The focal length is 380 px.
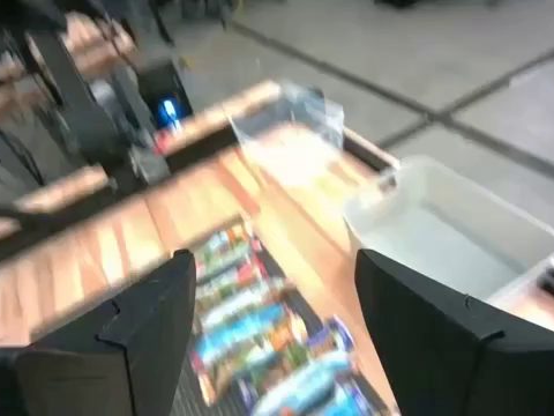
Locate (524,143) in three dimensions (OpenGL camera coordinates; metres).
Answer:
(1.144, 0.298, -1.823)

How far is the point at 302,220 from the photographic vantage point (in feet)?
1.893

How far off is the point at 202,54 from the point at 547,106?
2841 mm

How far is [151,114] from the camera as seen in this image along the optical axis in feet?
6.319

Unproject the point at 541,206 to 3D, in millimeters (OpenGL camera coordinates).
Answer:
(1039, 7, -1555)

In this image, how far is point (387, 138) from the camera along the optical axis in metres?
2.072

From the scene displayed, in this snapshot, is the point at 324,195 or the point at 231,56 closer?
the point at 324,195

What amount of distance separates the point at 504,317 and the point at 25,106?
1.749 metres

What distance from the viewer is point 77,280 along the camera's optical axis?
580 millimetres

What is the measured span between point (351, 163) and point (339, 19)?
10.844 feet

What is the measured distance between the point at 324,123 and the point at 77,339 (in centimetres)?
65.8

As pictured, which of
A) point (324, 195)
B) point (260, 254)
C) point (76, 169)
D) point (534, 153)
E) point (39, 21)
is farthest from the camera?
point (76, 169)

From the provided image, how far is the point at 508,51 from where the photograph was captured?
2445 mm

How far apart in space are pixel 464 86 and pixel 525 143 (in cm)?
61.3

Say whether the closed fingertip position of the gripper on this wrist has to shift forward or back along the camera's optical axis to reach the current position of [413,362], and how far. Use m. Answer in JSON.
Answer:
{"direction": "back", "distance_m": 0.028}

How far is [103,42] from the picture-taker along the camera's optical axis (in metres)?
1.553

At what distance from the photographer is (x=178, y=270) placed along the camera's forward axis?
8.8 cm

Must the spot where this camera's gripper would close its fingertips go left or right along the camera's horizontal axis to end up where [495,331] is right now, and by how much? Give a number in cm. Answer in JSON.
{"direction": "right", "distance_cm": 3.5}

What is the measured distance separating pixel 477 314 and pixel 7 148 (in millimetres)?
1883

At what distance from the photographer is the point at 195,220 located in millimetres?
627

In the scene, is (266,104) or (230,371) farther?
(266,104)

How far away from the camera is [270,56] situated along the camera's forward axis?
322.8 cm

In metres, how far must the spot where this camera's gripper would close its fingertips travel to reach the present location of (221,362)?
0.345

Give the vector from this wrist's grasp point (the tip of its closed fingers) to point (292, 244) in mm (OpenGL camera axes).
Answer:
(19, -35, -437)

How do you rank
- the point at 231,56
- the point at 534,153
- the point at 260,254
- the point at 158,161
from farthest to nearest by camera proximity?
the point at 231,56 > the point at 534,153 > the point at 158,161 > the point at 260,254

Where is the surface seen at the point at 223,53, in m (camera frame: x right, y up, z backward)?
(-0.516, 1.462, -3.517)

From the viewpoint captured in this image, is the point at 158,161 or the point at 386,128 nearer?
the point at 158,161
